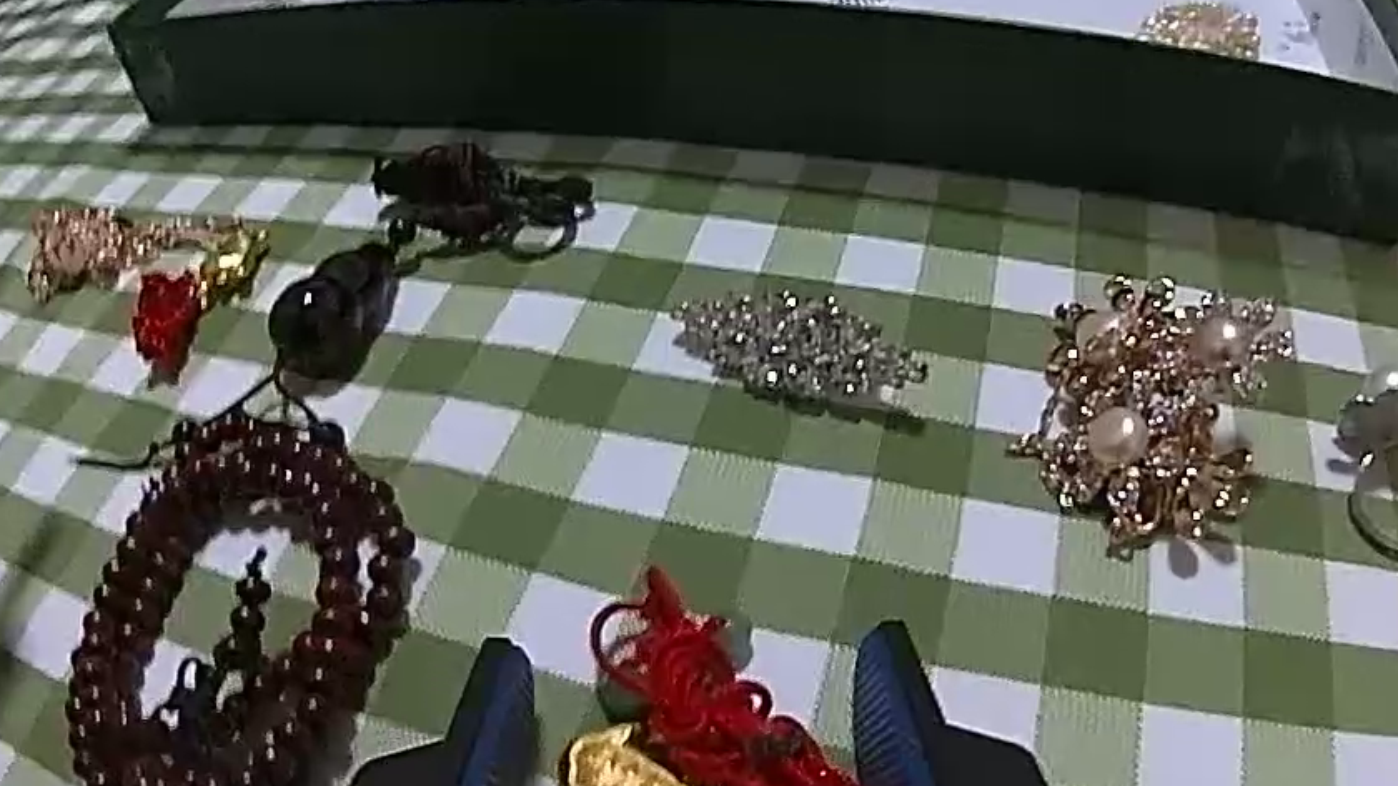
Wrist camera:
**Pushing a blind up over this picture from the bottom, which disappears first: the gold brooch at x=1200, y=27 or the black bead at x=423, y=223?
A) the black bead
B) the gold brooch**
A

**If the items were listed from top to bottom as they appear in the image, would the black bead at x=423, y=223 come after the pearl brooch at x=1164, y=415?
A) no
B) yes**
A

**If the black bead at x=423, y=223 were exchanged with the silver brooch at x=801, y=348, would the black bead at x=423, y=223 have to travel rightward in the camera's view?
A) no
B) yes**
B

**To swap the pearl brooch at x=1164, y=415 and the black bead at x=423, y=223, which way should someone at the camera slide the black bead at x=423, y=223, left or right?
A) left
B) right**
B

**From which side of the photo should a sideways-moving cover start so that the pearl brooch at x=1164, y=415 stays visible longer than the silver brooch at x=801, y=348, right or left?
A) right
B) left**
B

